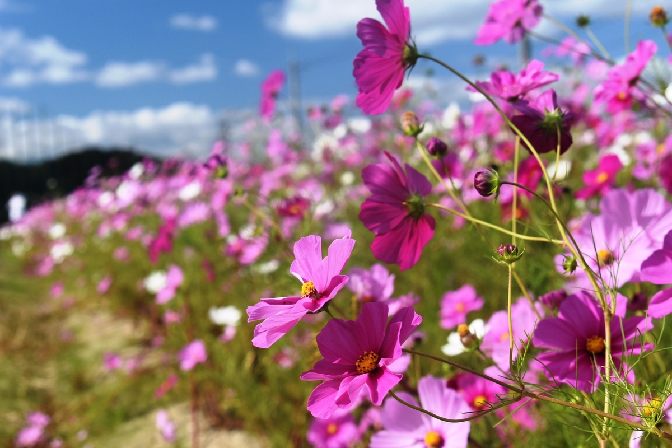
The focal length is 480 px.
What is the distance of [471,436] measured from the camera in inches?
25.1

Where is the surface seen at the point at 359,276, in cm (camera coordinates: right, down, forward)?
(3, 7, 63)

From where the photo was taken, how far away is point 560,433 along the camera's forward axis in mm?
670

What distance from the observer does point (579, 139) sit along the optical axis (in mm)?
2574

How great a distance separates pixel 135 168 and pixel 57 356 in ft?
3.90

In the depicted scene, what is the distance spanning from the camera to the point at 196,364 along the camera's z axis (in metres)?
1.32

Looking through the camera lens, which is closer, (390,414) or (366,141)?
(390,414)

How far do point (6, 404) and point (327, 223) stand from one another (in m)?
1.39

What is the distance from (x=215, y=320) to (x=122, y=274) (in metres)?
1.62

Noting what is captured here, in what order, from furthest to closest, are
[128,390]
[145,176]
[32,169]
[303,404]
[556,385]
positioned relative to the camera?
[32,169] → [145,176] → [128,390] → [303,404] → [556,385]

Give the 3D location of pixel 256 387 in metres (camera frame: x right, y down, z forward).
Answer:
(-0.20, 0.40, 1.18)

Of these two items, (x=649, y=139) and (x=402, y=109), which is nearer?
(x=649, y=139)

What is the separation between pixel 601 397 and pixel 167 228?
5.08ft

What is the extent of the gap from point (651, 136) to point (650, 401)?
1.75 meters

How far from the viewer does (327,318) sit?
885 millimetres

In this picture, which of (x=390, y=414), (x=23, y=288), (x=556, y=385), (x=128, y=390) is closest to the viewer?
(x=556, y=385)

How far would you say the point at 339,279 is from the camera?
0.35 meters

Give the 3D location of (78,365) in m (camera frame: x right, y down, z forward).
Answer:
(-1.07, 0.59, 1.99)

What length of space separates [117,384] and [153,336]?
0.35 meters

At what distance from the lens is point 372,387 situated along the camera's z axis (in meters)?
0.34

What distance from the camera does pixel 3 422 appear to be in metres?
1.67

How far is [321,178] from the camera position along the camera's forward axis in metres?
2.37

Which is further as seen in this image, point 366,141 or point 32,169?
point 32,169
